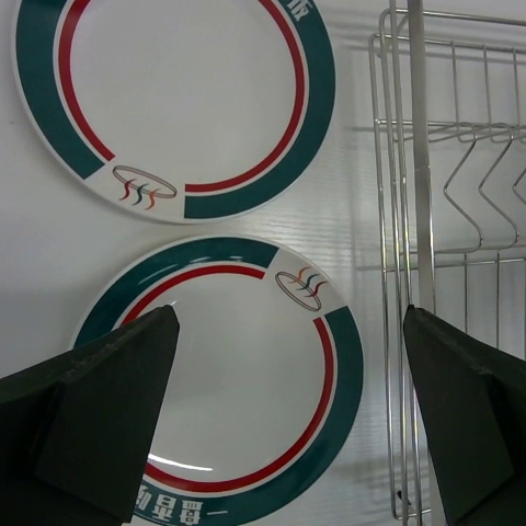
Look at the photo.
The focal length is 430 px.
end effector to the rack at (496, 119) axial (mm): 248
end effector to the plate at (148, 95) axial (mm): 185
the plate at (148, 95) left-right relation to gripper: left
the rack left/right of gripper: right
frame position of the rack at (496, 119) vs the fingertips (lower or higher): higher
